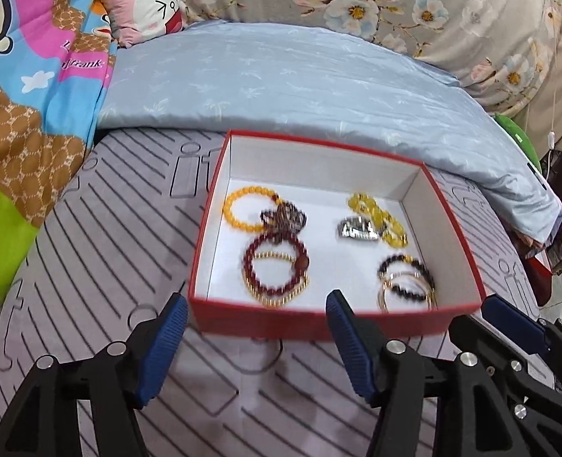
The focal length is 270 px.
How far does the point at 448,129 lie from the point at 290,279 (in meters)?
0.529

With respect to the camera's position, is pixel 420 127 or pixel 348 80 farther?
pixel 348 80

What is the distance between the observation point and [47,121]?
0.858 feet

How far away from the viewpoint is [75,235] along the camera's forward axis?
21.2 cm

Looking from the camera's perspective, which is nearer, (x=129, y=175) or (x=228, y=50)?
(x=129, y=175)

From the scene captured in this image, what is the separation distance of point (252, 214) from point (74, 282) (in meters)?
0.188

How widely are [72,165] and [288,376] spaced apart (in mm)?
369

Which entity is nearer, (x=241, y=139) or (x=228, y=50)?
(x=241, y=139)

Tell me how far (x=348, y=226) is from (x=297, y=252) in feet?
0.205

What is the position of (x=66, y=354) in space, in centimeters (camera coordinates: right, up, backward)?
(-16.8, -10.3, -14.3)

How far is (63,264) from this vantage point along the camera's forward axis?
0.620 feet

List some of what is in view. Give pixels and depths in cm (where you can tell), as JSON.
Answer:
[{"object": "dark red bead bracelet", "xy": [275, 266]}, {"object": "silver watch", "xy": [359, 229], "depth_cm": 26.7}, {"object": "black bead bracelet", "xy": [406, 279]}, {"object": "yellow bead bracelet", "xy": [378, 212]}, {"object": "red box", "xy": [298, 324], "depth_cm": 16.1}, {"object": "blue quilt", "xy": [298, 82], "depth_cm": 45.9}]

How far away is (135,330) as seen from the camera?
0.081 m

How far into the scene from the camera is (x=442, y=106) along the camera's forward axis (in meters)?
0.615

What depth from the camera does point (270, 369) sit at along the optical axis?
178 mm

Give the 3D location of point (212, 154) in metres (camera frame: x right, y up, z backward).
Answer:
(-0.087, 0.096, -0.327)

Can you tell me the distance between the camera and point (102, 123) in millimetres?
313

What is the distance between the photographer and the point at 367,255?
10.26 inches
